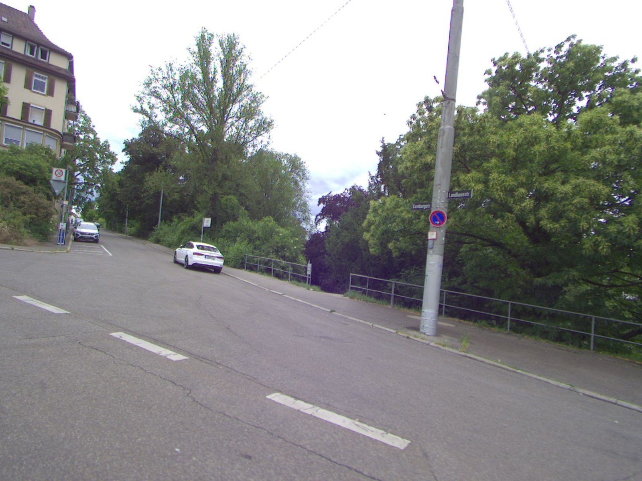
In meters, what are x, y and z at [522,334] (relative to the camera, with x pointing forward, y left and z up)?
(12.83, -6.51, -2.92)

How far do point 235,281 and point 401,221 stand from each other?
339 inches

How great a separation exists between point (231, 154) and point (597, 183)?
1107 inches

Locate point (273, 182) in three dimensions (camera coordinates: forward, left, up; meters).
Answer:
(39.91, 4.77, 5.59)

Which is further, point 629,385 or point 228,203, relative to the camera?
point 228,203

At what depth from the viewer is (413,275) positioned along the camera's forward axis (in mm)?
17610

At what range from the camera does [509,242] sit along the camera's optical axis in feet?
50.1

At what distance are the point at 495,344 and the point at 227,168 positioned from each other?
87.2ft

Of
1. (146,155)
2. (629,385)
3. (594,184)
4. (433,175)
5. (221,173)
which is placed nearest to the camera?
(629,385)

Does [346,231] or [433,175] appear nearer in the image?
[433,175]

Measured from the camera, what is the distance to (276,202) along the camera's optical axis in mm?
38479

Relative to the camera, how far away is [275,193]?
38441 mm

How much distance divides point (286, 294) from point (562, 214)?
9478 millimetres

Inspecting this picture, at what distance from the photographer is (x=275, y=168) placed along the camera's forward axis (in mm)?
39964

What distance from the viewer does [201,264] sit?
766 inches

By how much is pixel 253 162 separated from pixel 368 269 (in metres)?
17.6

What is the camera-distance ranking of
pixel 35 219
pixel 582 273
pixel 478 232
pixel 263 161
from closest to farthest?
1. pixel 582 273
2. pixel 478 232
3. pixel 35 219
4. pixel 263 161

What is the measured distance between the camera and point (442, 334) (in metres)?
10.4

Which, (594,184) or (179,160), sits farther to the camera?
(179,160)

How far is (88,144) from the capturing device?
236ft

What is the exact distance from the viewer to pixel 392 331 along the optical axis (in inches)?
404

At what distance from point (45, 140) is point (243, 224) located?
930 inches

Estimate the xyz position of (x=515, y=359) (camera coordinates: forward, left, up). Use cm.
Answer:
(857, -420, -249)
